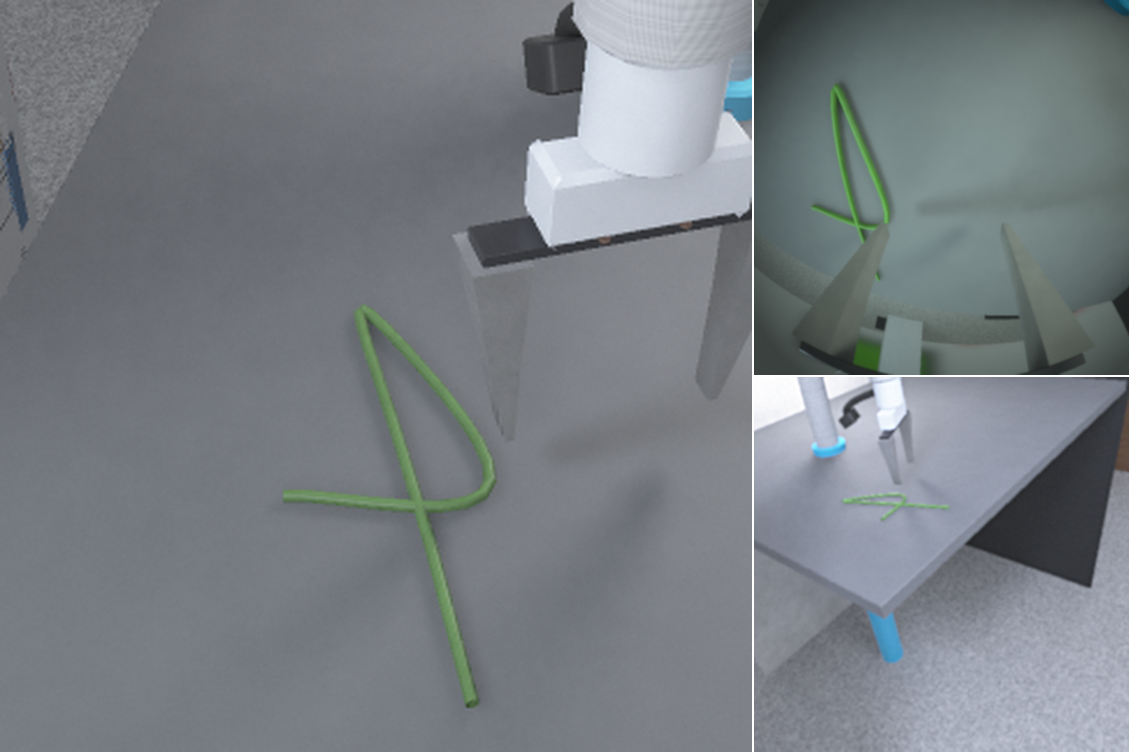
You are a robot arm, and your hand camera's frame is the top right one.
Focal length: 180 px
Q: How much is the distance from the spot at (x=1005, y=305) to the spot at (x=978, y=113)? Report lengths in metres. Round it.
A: 0.32 m
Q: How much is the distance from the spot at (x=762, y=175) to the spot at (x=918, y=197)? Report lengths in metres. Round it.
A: 0.22 m
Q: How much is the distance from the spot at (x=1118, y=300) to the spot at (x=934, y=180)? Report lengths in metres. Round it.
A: 0.89 m
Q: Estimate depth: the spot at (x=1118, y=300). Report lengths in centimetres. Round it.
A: 35 cm
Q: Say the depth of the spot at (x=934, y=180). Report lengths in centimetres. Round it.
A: 15 cm
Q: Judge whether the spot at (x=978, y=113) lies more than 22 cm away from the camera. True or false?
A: False
